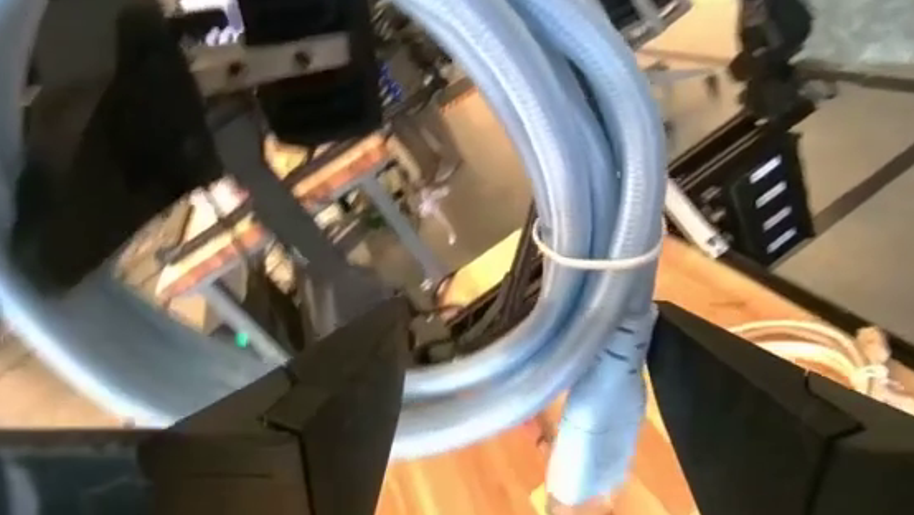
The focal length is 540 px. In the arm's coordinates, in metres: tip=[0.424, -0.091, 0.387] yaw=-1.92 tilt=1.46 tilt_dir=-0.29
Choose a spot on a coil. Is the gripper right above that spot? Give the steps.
Coil: pixel (596, 139)
Going straight down, the gripper lands at: (531, 335)
Gap right in the picture ~ 0.027 m
Gap up in the picture ~ 0.004 m
Picture right, in the arm's axes = (cos(yaw), sin(yaw)) = (cos(-1.92), sin(-1.92)) = (-0.342, -0.940)
Picture up, in the arm's axes = (-sin(yaw), cos(yaw)) = (0.940, -0.342)
Move = gap right * picture right + gap up * picture up = 0.027 * (-0.342, -0.940) + 0.004 * (0.940, -0.342) = (-0.005, -0.027) m
New position = tip + move = (0.424, -0.091) + (-0.005, -0.027) = (0.419, -0.118) m
Distance to move = sqrt((-0.005)**2 + (-0.027)**2) = 0.027 m
Lined up (within 0.02 m)? 0.027 >= 0.02, so no
